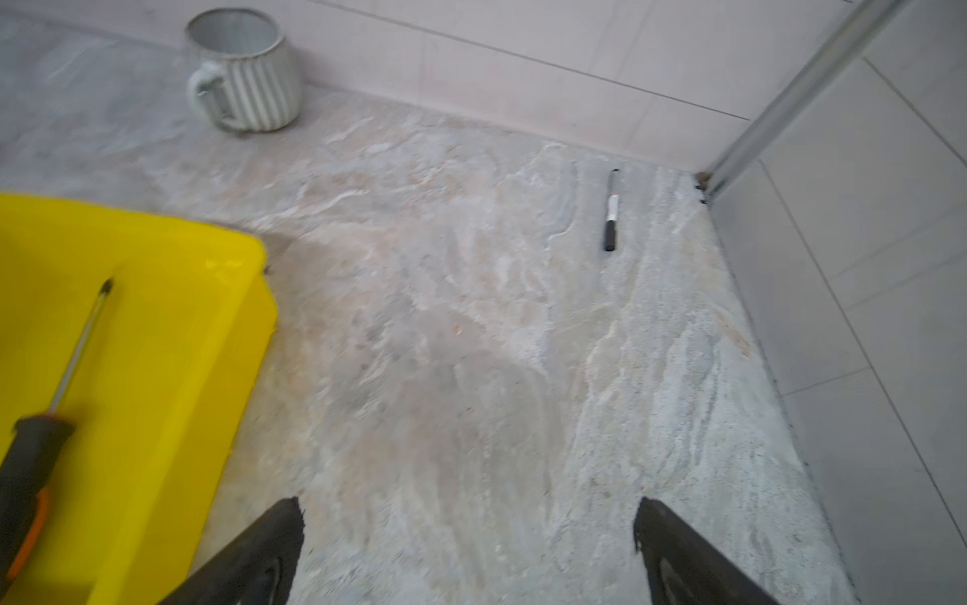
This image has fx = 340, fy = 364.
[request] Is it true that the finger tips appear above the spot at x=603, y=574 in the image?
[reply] yes
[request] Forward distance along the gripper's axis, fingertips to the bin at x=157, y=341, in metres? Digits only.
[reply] 0.156
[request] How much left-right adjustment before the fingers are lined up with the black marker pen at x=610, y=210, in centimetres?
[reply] right 16.9
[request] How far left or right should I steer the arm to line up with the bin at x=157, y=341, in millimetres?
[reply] left 243
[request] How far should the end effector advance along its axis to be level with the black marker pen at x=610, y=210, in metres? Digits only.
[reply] 0.373
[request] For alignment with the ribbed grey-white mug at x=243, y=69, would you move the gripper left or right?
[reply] left
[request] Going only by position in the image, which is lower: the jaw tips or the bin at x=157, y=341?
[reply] the jaw tips
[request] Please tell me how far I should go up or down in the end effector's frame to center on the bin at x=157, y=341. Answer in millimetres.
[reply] down 46
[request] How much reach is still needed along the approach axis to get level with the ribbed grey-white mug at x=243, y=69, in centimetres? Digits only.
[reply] 34.3
